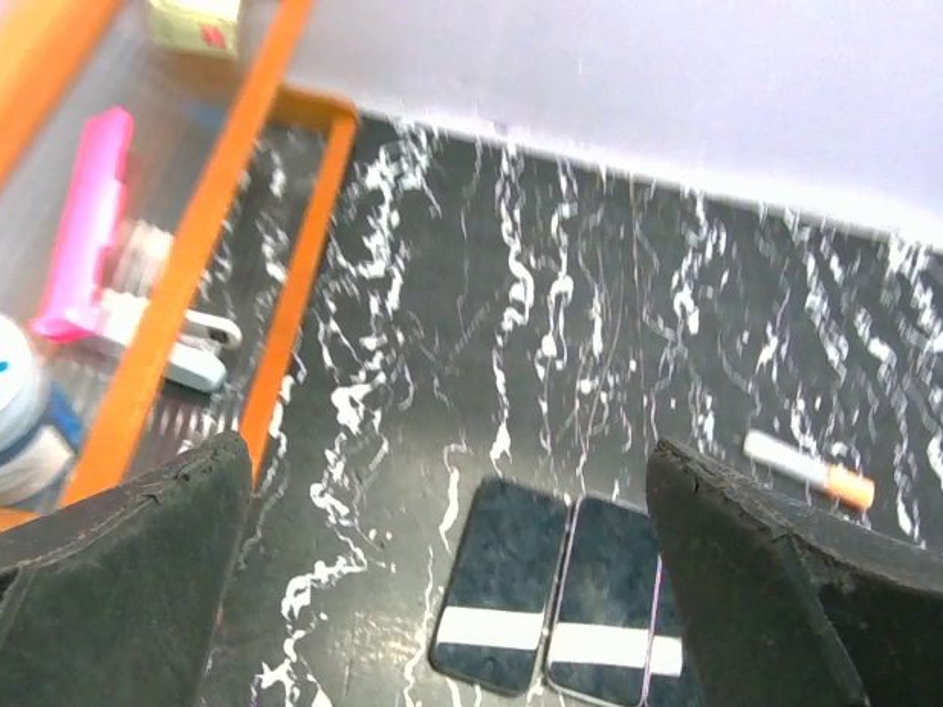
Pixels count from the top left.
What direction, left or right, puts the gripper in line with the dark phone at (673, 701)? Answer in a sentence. The side of the gripper that the dark phone at (673, 701) is on is the right.
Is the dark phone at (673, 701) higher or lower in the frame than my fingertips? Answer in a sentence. In the frame, the dark phone at (673, 701) appears lower than the fingertips.
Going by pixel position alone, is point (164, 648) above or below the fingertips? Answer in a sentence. In the shot, point (164, 648) is below the fingertips.
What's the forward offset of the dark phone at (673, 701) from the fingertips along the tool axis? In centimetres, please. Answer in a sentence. The axial distance from the jaws to the dark phone at (673, 701) is 3.4 cm.
